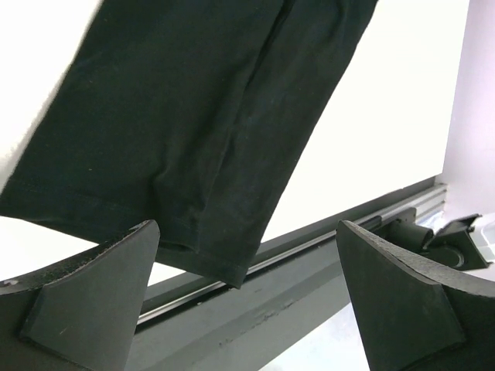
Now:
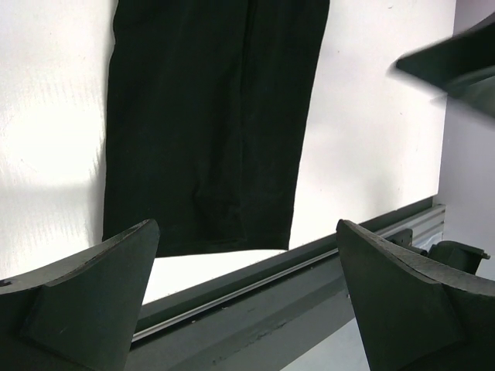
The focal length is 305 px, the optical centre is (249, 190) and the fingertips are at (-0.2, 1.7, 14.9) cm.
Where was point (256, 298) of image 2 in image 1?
[263, 278]
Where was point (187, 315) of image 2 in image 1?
[192, 297]
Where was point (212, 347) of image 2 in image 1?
[218, 329]
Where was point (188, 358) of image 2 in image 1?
[193, 341]
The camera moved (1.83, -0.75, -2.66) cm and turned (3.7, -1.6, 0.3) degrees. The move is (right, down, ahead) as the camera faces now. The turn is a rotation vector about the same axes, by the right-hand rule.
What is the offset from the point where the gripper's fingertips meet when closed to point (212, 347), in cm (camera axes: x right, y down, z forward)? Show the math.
In image 1: (218, 329)
Lens distortion: small
Without the rotation = (218, 329) rotated by (-3.7, 1.6, -0.3) degrees = (227, 353)
Parallax in x = 227 - 212 = 15 px
Pixels from centre = 227 - 249 = -22 px
Depth = (focal length · move right - pixels from centre · move ahead) / parallax = (305 · 1.83 - (-22) · (-2.66)) / 15 = (558.15 - 58.52) / 15 = 499.63 / 15 = 33.3 cm
Right of the camera ≈ -4.1 cm
Down from the camera ≈ 17.3 cm
Offset = (right, down, depth) - fingertips = (-4.1, 17.3, 33.3) - (-0.2, 1.7, 14.9) = (-3.9, 15.6, 18.4) cm
Would closing now pinch that exact spot? no
